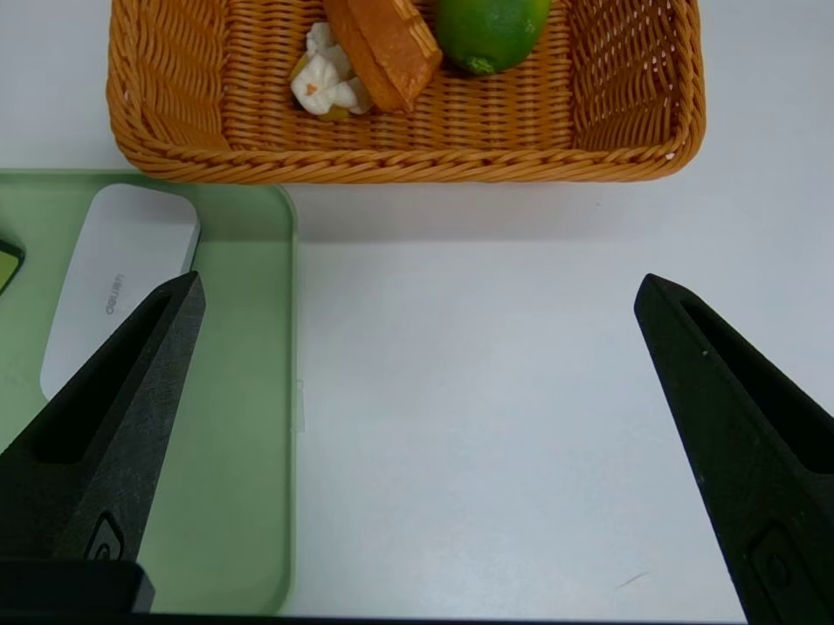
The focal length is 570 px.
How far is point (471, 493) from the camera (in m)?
0.335
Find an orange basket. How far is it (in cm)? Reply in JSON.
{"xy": [591, 114], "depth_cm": 34.4}
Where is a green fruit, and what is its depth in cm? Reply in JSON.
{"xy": [486, 29], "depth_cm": 30.9}
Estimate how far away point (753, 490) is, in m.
0.079
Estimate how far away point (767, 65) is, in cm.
39.1
